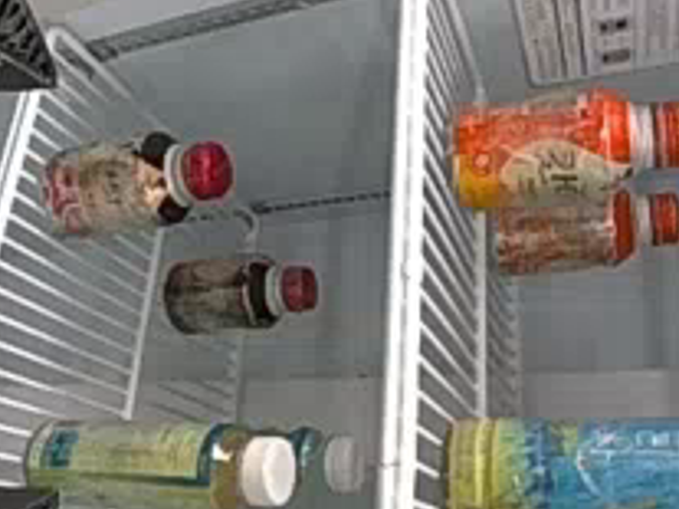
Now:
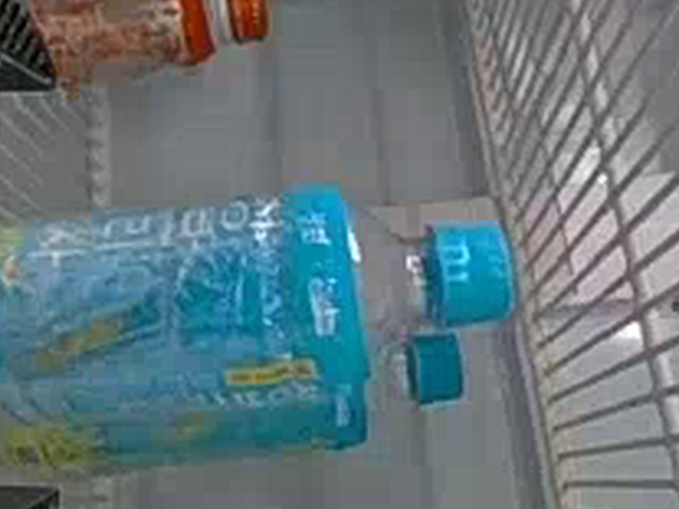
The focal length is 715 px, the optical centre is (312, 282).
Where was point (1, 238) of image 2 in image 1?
[566, 436]
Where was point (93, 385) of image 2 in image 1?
out of view
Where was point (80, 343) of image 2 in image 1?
out of view
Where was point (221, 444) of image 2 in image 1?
out of view
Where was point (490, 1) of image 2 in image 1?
out of view
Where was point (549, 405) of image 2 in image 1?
out of view
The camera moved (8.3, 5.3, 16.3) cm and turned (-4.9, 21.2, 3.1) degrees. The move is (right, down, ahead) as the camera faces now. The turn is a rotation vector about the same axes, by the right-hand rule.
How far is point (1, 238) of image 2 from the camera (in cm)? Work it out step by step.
Same point in image 1: (566, 436)
Lens distortion: small
Corrected for the turn = (566, 436) rotated by (4.9, -21.2, -3.1) degrees = (296, 359)
Disparity in x = 296 - 1 = 295 px
Pixels from centre = 296 - 312 = -16 px
Depth = (focal length × move right - pixels from centre × move ahead) / disparity = (715 × 8.3 - (-16) × 16.3) / 295 = (5934.5 - (-260.8)) / 295 = 6195.3 / 295 = 21.0 cm
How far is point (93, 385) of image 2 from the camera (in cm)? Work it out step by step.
Same point in image 1: out of view, so can't triangulate
Depth by eye ≈ 19.8 cm
